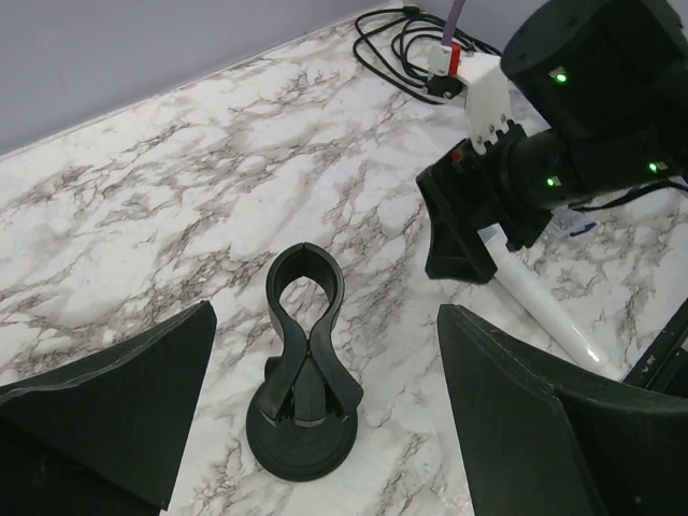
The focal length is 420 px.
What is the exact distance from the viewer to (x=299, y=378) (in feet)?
0.697

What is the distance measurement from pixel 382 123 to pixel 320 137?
0.102m

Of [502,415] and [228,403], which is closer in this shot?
[502,415]

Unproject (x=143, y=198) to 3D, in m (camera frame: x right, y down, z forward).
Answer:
(-0.259, -0.083, 0.534)

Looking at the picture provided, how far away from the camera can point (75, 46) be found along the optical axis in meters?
0.519

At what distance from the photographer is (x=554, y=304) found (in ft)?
1.644

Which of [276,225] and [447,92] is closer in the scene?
[447,92]

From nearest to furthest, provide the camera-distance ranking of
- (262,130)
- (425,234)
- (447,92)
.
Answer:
(447,92), (425,234), (262,130)

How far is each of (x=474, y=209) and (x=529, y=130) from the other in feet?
1.443

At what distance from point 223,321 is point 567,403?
17.11 inches

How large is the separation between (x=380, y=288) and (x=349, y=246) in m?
0.067

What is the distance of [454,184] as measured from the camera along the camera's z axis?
31.2 cm

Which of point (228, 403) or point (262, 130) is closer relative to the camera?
point (228, 403)

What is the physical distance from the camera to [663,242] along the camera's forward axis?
0.589 m

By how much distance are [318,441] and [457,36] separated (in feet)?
2.435

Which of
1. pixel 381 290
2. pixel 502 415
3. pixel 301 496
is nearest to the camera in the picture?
pixel 502 415

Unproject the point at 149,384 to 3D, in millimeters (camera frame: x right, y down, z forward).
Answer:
(-47, 29, 99)

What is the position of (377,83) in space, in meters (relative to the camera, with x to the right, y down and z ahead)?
(0.051, -0.298, 0.694)

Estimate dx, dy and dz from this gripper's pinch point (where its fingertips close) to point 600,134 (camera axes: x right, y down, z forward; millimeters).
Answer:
(158, -95, 100)

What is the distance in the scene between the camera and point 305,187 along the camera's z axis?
569 mm

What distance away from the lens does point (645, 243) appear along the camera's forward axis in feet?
1.917

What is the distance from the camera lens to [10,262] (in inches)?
18.56

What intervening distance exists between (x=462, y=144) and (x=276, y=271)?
0.578 ft

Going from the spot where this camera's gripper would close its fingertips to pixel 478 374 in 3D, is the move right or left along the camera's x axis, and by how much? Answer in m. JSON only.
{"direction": "right", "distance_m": 0.040}

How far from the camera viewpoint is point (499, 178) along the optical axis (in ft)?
1.028

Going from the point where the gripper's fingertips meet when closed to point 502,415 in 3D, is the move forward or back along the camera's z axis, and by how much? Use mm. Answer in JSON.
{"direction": "back", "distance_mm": 56}

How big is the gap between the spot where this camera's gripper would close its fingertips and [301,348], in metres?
0.073
